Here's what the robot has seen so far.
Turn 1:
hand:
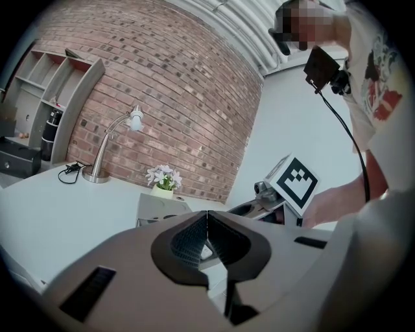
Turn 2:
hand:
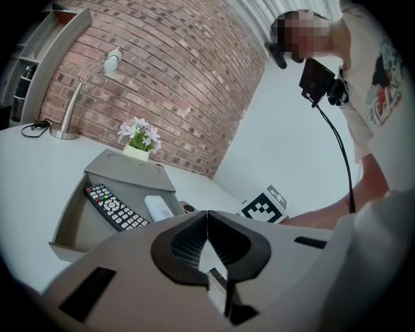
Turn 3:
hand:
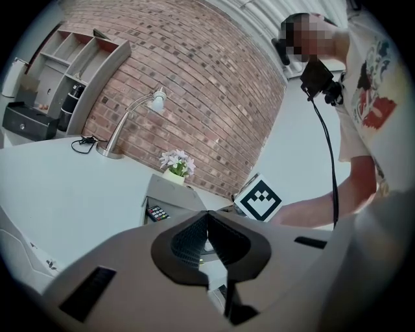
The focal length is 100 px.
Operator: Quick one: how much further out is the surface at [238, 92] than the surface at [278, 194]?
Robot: 0.567 meters
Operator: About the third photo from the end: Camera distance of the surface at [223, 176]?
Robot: 0.944 meters
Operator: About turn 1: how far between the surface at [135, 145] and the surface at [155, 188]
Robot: 0.296 meters
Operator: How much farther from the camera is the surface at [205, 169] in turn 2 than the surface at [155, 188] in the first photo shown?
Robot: 0.405 meters
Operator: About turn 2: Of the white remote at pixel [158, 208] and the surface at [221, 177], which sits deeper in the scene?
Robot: The surface at [221, 177]
